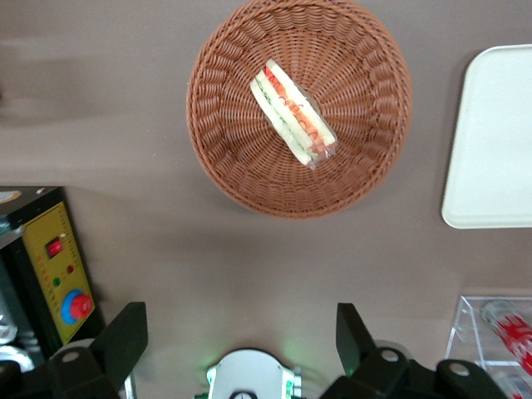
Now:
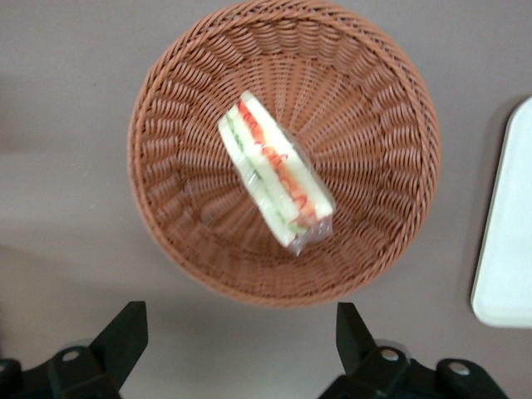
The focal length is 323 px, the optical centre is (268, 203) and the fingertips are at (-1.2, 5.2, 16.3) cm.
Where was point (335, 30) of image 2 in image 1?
[333, 11]
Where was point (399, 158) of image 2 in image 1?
[383, 104]
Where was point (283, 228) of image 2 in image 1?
[303, 153]
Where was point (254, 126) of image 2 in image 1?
[278, 85]
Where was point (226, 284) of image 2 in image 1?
[260, 204]
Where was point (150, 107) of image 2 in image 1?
[201, 75]
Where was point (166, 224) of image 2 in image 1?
[215, 162]
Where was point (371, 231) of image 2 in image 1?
[365, 160]
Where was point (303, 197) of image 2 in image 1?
[315, 132]
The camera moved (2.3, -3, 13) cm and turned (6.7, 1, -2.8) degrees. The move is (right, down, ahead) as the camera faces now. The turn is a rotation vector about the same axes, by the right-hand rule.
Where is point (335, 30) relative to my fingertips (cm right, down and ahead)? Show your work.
In image 1: (333, 11)
Lens distortion: small
Without the rotation = (333, 11) rotated by (-6.7, -1, 2.8) degrees = (331, 63)
Parallax in y = 63 − 30 = 33 px
Pixels from centre = 63 − 203 = -140 px
Depth = (focal length × move down − pixels from centre × move ahead) ÷ parallax = (323 × (-3) − (-140) × 13) ÷ 33 = (-969 − (-1820)) ÷ 33 = 851 ÷ 33 = 25.8 cm
Right of the camera ≈ 5.4 cm
Down from the camera ≈ -14.0 cm
Offset = (right, down, depth) − fingertips = (5.4, -14.0, 25.8) − (-1.2, 5.2, 16.3) = (6.6, -19.2, 9.5) cm
Would the fingertips close on that exact spot? no
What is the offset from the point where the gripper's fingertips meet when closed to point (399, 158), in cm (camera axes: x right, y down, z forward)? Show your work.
In image 1: (383, 104)
Lens distortion: small
Without the rotation = (383, 104) rotated by (-6.7, -1, 2.8) degrees = (377, 150)
Parallax in x = 377 − 399 = -22 px
Pixels from centre = 377 − 268 = 109 px
Depth = (focal length × move right − pixels from centre × move ahead) ÷ parallax = (323 × 2.3 − 109 × 13) ÷ (-22) = (742.9 − 1417) ÷ (-22) = -674.1 ÷ (-22) = 30.6 cm
Right of the camera ≈ 12.5 cm
Down from the camera ≈ -4.4 cm
Offset = (right, down, depth) − fingertips = (12.5, -4.4, 30.6) − (-1.2, 5.2, 16.3) = (13.7, -9.6, 14.3) cm
Would the fingertips close on that exact spot? no
